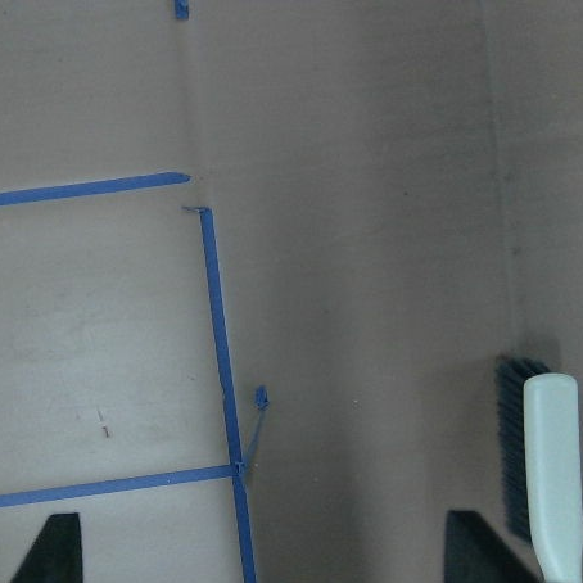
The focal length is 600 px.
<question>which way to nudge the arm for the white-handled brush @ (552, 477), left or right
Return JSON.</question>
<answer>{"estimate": "right"}</answer>
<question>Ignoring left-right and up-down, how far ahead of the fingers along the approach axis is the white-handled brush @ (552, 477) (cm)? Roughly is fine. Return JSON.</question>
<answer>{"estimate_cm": 26}</answer>
